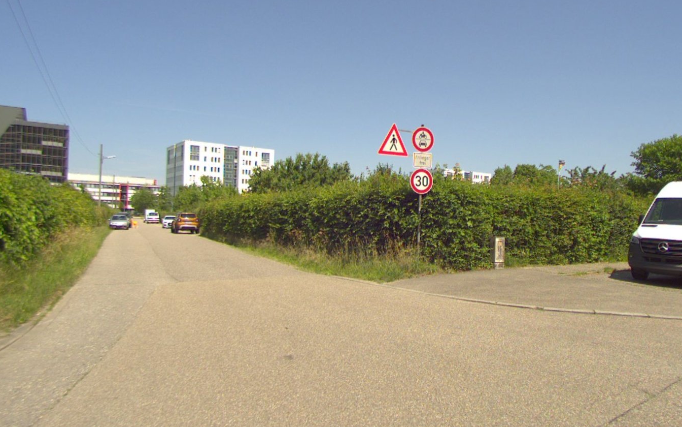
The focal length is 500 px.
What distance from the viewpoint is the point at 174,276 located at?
1211 centimetres

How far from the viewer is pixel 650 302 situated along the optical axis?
27.9ft

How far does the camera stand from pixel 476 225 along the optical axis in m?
12.9

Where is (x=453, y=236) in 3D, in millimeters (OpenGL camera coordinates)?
(2819, -555, -12557)

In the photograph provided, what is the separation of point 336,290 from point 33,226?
20.3 feet

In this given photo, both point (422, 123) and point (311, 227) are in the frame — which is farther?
point (311, 227)

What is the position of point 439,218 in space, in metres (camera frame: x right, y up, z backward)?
(2.43, -0.13, -12.38)

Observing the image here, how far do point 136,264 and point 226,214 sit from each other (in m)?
13.0

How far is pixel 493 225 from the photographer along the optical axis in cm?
1329

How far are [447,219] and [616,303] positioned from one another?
184 inches

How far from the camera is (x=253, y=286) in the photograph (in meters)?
10.0

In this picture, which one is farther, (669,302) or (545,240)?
(545,240)

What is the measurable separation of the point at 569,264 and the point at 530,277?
4.09 metres

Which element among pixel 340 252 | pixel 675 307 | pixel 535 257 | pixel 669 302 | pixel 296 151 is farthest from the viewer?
pixel 296 151

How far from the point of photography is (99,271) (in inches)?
516

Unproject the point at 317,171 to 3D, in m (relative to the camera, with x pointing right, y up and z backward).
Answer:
(-1.29, 2.29, -28.39)

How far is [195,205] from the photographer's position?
4949cm

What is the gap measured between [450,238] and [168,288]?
6720 mm

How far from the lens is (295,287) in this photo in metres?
9.75

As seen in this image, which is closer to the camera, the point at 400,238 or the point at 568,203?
the point at 400,238

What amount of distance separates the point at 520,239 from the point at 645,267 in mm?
3186

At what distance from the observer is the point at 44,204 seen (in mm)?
12241

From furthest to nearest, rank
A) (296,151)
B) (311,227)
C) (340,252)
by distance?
(296,151)
(311,227)
(340,252)
